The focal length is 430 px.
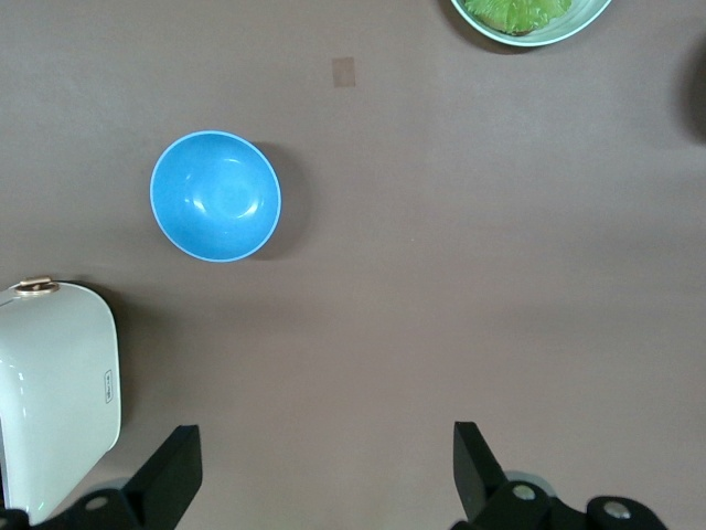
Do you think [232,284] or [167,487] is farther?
[232,284]

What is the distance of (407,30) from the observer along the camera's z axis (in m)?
0.455

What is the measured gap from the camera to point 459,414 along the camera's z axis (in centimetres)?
56.6

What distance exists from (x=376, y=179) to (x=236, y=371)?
0.980 ft

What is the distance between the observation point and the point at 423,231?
0.507 metres

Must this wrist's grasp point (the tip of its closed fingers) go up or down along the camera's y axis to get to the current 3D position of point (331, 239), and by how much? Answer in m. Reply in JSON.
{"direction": "up", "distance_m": 0.099}

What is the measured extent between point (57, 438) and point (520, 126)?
588 mm

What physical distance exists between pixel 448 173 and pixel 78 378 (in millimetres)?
460

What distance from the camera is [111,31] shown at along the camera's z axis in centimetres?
45.2

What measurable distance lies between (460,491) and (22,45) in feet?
1.937

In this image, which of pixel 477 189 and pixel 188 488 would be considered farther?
pixel 477 189

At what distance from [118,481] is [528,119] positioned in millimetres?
698

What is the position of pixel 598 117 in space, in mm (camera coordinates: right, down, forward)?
(273, -172, 478)

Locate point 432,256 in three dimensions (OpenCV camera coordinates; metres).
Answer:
(0.092, -0.016, 0.514)

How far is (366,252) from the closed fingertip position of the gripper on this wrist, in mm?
358

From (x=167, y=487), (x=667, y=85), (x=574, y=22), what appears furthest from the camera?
(x=667, y=85)

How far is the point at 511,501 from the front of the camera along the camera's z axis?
10.0 centimetres

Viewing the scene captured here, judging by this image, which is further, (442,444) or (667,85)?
(442,444)

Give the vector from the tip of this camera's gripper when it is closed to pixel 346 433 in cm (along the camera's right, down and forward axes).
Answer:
(-0.2, 15.6, 40.6)

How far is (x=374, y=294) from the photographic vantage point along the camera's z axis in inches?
20.66

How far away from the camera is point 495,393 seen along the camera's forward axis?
0.559 meters

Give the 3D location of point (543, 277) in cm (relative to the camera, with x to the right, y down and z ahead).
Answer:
(22.9, 1.0, 52.2)

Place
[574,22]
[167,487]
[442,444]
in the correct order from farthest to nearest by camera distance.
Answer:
[442,444] → [574,22] → [167,487]

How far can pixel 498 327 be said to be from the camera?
537 millimetres

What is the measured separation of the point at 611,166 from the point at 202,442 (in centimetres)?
61.9

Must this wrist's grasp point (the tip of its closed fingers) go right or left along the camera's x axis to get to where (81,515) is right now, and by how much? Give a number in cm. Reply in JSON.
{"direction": "left", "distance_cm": 5.4}

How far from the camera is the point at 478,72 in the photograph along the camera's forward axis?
0.466m
